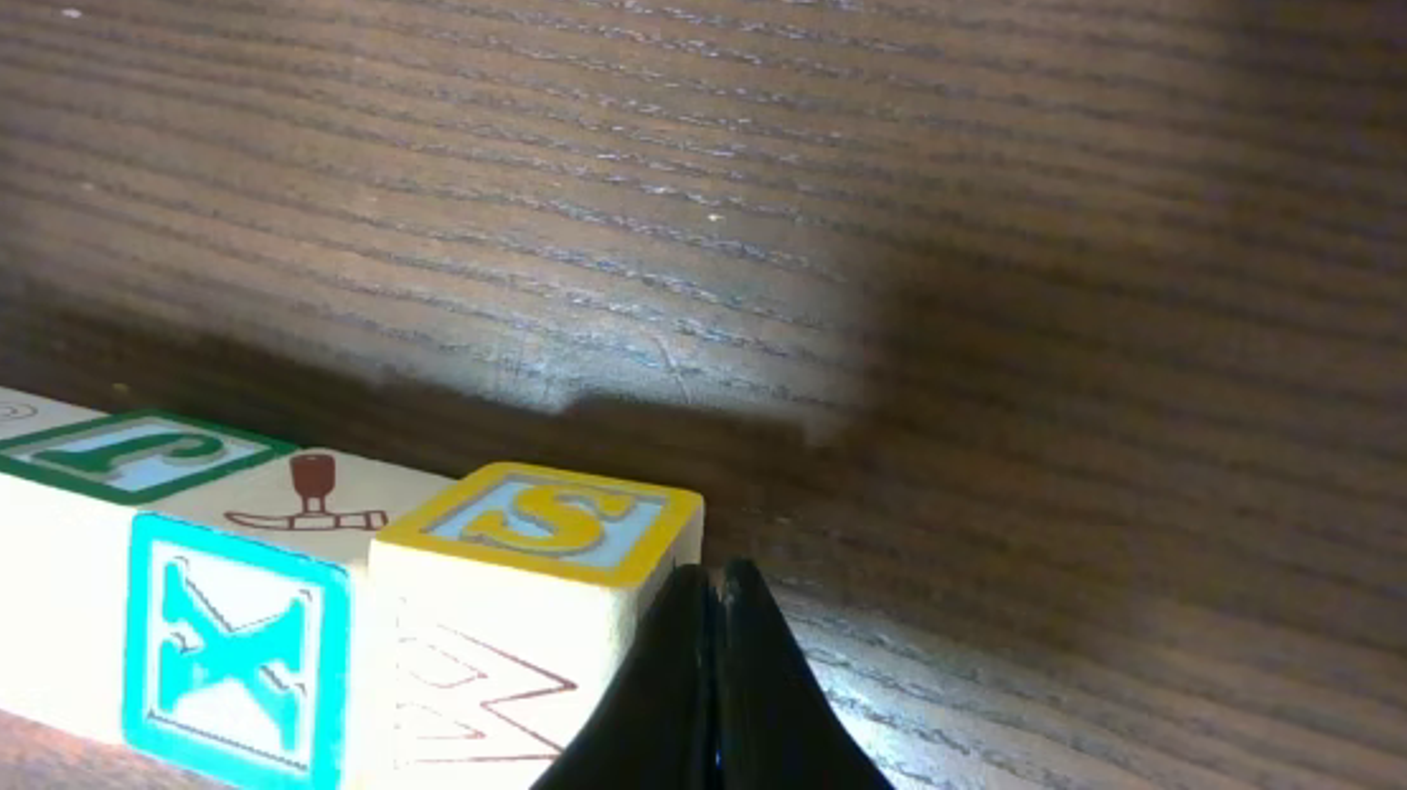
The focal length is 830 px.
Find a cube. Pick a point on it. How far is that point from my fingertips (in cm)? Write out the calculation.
Where the fingertips would meet: at (691, 631), depth: about 9.5 cm
Cube: at (49, 488), depth: about 9.6 cm
Ahead = object depth - fingertip depth = 9.6 - 9.5 = 0.1 cm
Right of the fingertips: about -7.6 cm
Down from the fingertips: about -1.6 cm
Total distance = sqrt(ahead^2 + right^2 + down^2) = sqrt(0.1^2 + (-7.6)^2 + (-1.6)^2) = 7.8 cm
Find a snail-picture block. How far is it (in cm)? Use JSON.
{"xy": [524, 565], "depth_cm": 8.1}
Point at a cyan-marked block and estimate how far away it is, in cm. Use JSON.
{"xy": [240, 603], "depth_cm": 8.9}
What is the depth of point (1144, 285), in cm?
9.4
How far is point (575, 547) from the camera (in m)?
0.086
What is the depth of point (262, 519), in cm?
9.4
